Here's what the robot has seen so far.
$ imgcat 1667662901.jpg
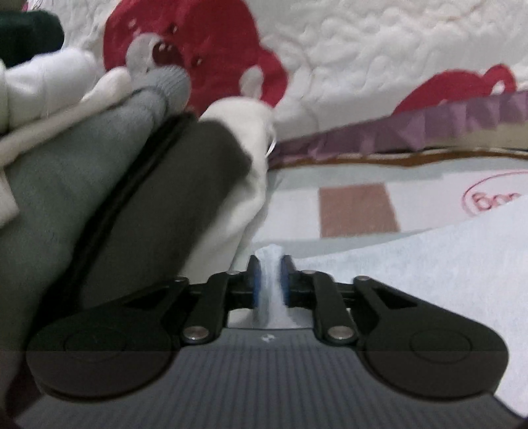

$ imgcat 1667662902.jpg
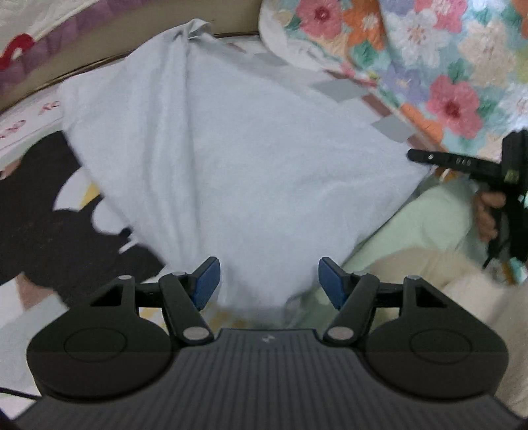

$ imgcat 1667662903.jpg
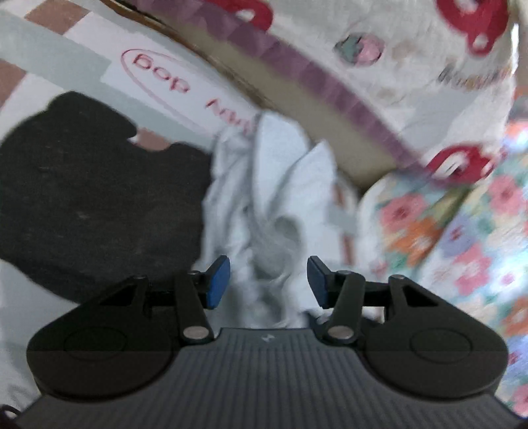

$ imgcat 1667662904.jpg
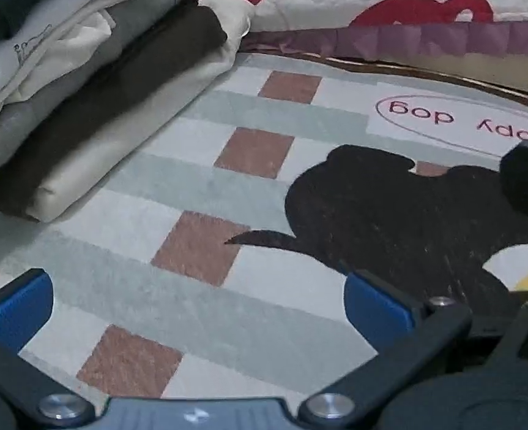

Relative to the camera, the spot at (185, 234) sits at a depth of 384 millimetres.
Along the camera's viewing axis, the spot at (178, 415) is 62 millimetres out.
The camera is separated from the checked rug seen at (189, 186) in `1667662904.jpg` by 424 millimetres.
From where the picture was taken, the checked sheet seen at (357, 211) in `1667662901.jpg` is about 237 millimetres away.
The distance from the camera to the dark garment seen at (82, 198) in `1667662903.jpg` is 145 millimetres.
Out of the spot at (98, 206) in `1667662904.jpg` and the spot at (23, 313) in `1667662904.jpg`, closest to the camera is the spot at (23, 313) in `1667662904.jpg`.
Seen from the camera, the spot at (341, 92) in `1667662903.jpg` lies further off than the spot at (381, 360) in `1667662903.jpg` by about 309 millimetres.
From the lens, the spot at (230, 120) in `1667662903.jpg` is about 313 millimetres away.
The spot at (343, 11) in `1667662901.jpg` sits 193 millimetres from the camera.
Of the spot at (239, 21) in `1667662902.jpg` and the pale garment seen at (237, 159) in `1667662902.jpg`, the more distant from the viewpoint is the spot at (239, 21) in `1667662902.jpg`.
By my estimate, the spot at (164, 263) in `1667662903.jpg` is 185 millimetres from the camera.
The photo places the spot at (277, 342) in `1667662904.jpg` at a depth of 315 millimetres.
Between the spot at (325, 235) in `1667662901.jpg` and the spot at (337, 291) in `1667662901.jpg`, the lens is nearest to the spot at (337, 291) in `1667662901.jpg`.
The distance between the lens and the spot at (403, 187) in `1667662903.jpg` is 596 millimetres.
